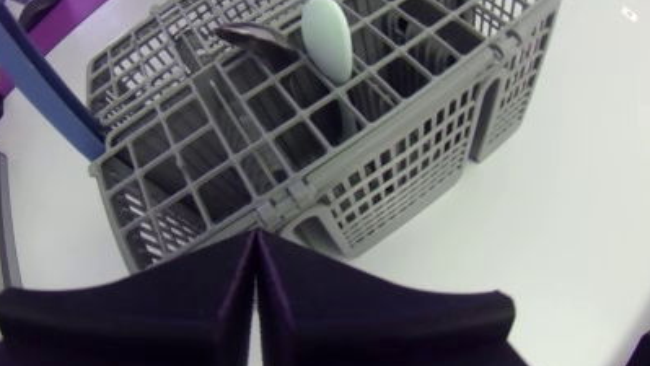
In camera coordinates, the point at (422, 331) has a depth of 4.3 centimeters.
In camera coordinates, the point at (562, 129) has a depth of 22.0 centimeters.
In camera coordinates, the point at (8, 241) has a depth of 27.7 centimeters.
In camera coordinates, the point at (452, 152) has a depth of 17.4 centimeters.
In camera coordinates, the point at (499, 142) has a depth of 21.8 centimeters.
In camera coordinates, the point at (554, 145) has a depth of 21.7 centimeters.
